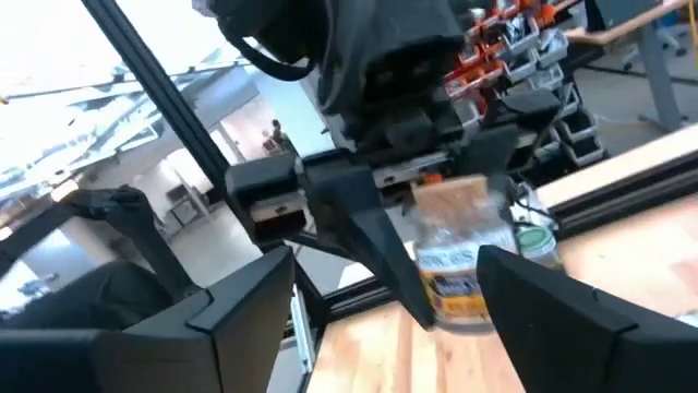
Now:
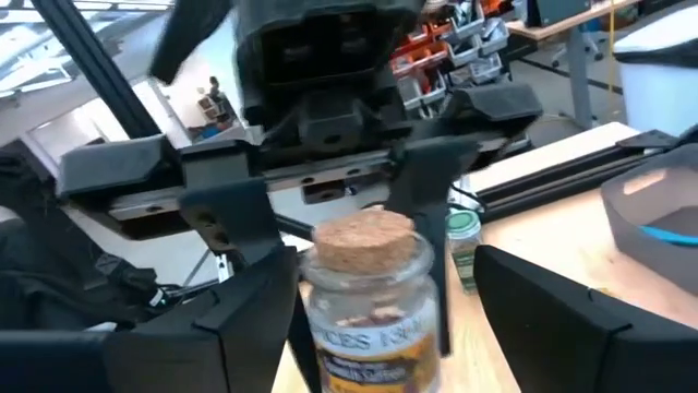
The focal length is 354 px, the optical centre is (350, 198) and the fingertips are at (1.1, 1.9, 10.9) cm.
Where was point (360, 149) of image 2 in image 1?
[427, 149]
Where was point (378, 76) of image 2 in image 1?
[435, 92]
